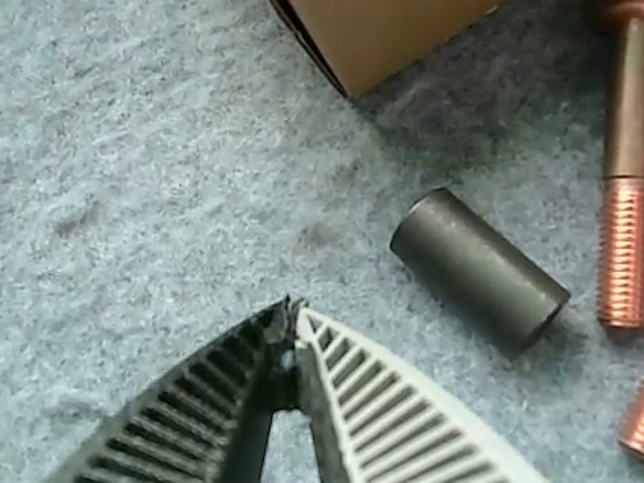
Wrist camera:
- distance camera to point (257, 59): 0.18 m
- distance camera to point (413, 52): 0.16 m
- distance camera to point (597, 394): 0.14 m
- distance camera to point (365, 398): 0.10 m
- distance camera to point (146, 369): 0.17 m
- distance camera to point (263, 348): 0.12 m
